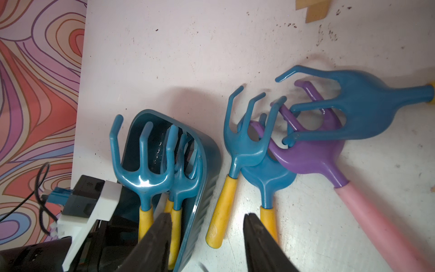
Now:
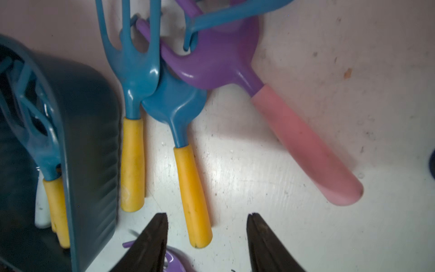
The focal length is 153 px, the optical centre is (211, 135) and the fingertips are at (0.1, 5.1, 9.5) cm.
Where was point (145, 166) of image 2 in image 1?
[230, 213]
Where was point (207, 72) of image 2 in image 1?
[300, 162]
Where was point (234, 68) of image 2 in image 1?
[324, 165]
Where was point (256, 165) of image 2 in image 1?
[334, 243]
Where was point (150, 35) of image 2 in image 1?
[263, 133]
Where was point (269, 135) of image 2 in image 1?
[350, 220]
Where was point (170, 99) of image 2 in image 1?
[266, 172]
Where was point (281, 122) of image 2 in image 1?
[364, 215]
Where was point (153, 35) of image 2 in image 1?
[265, 134]
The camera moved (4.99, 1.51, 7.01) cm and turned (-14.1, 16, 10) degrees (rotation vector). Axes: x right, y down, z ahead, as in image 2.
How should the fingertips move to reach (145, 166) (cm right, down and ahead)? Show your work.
Same point in image 1: (230, 213)
Lens distortion: small
Without the rotation = (230, 213) rotated by (14.1, -16, -10) degrees = (196, 169)
Parallax in x = 196 − 145 = 51 px
Pixels from centre = 196 − 211 = -15 px
Depth = (focal length × move right − pixels from centre × move ahead) / parallax = (153 × 4.99 − (-15) × 7.01) / 51 = (763.47 − (-105.15)) / 51 = 868.62 / 51 = 17.0 cm
Right of the camera ≈ -7.3 cm
Down from the camera ≈ 3.2 cm
From the fingertips = (right, down, depth) − fingertips = (-7.3, 3.2, 17.0) − (0.1, 5.1, 9.5) = (-7.4, -1.9, 7.5) cm
Between the fingers? no
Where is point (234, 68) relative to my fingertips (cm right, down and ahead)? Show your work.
Same point in image 1: (324, 165)
Lens distortion: small, but non-square pixels can throw off triangulation
Depth ≈ 10.4 cm
Right of the camera ≈ 1.6 cm
Down from the camera ≈ -4.3 cm
From the fingertips = (right, down, depth) − fingertips = (1.6, -4.3, 10.4) − (0.1, 5.1, 9.5) = (1.5, -9.4, 0.9) cm
Between the fingers? no
